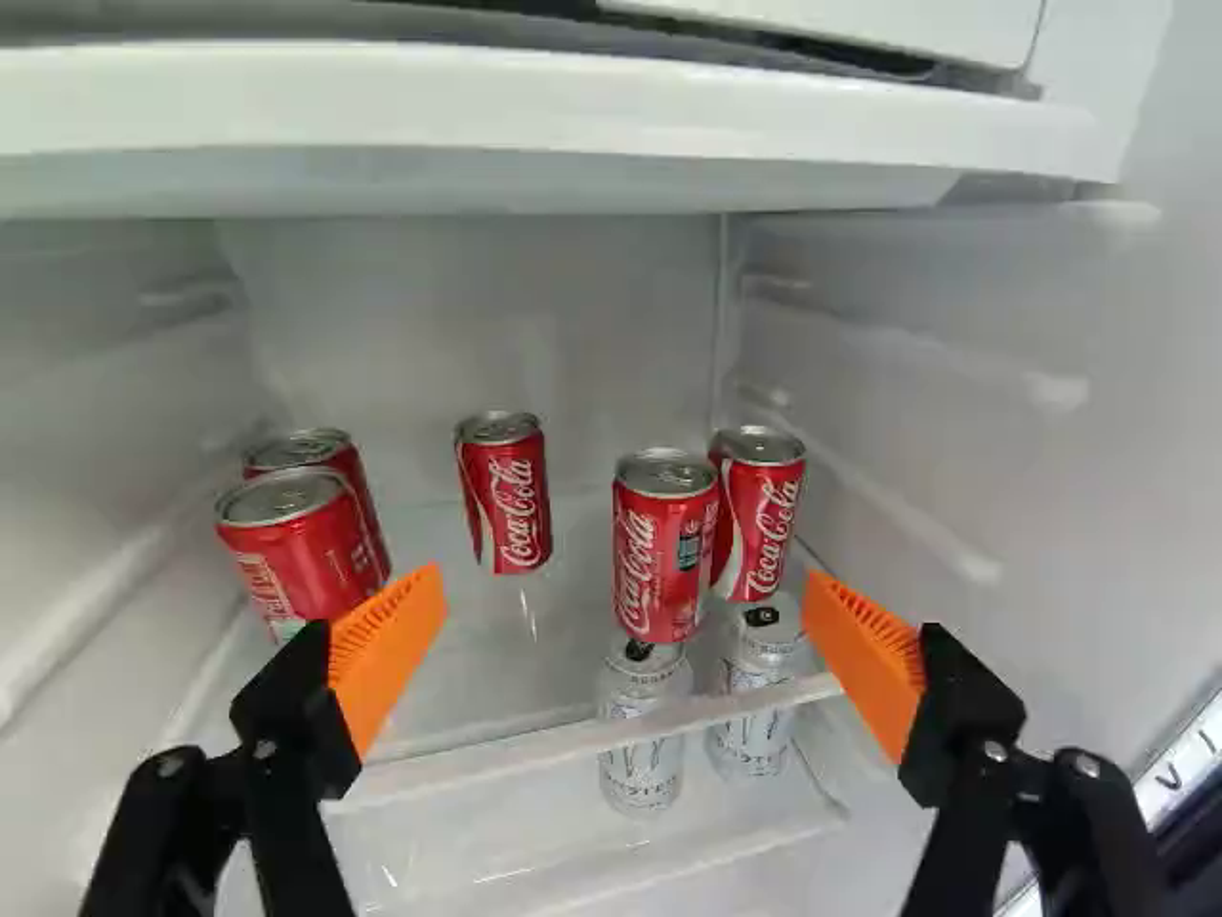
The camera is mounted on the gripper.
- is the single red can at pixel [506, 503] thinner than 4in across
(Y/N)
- Y
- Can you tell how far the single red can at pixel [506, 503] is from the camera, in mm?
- The depth is 294mm.
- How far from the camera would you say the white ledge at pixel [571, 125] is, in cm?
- Approximately 9.5cm.
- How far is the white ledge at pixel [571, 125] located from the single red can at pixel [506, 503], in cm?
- It's about 22.9cm.
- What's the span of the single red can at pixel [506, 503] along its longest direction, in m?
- Maybe 0.114m.
